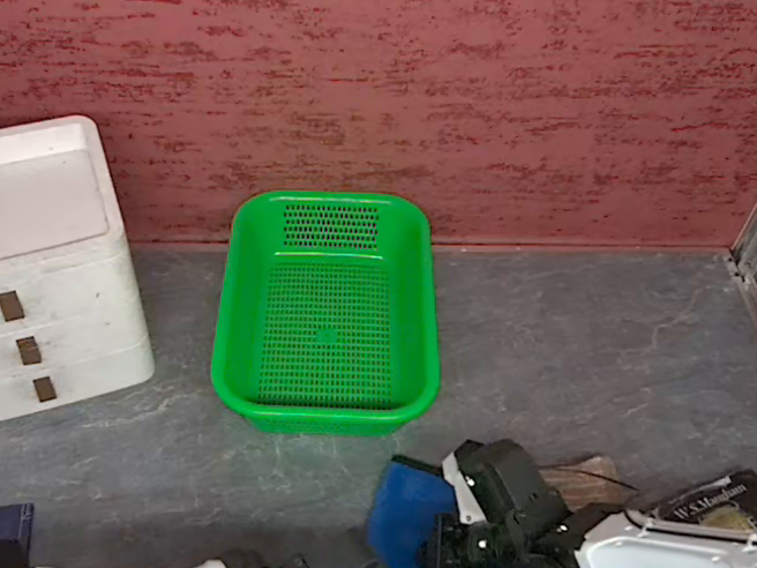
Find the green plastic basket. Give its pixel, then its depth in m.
(327, 306), 1.152 m
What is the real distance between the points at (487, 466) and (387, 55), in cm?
53.1
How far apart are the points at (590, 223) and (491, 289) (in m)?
0.186
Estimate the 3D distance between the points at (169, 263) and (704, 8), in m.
0.766
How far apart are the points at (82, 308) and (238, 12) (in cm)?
38.9
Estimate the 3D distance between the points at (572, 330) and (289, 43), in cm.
54.0
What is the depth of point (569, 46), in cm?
101.4
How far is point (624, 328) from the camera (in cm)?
115.1
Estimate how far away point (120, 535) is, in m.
0.951
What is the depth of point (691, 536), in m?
0.584
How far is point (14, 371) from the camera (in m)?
0.978
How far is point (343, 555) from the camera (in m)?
0.695
